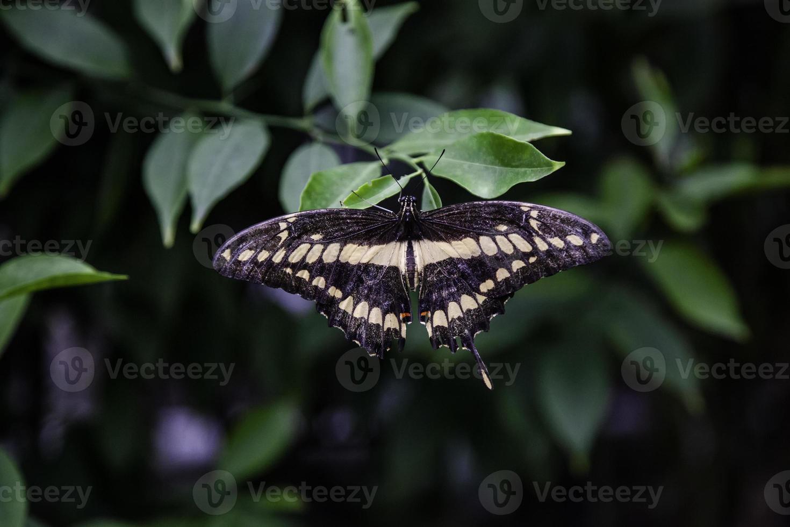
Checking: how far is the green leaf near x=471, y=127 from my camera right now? 248mm, roughly.
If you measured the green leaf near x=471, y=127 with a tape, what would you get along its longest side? Around 50mm long.
